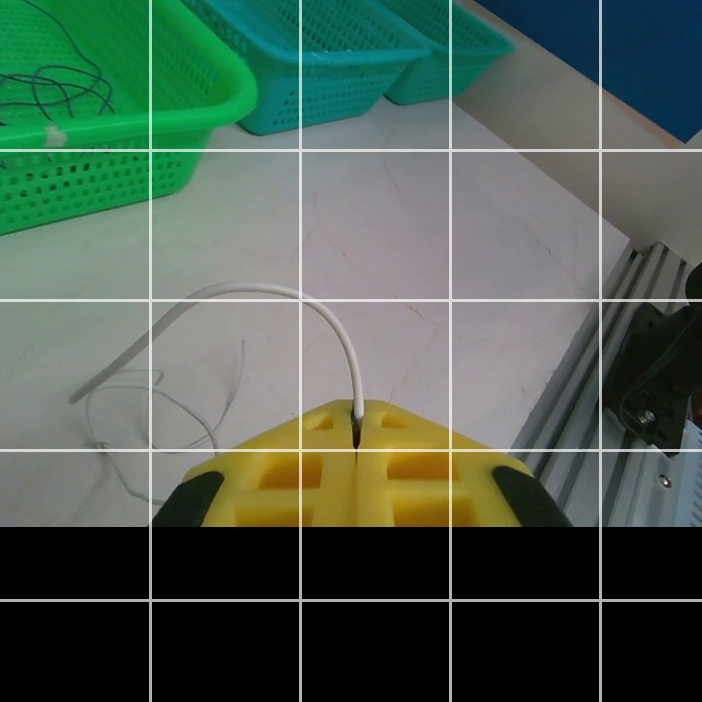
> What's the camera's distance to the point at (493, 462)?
6.5 cm
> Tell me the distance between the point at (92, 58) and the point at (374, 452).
47.2 cm
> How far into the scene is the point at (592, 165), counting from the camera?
68.1 cm
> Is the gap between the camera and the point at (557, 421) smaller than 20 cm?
No
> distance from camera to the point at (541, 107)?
69.9 cm
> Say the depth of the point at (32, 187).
23.7 cm
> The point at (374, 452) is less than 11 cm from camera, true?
Yes
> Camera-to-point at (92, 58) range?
40.3 cm
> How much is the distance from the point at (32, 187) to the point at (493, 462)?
27.3 cm
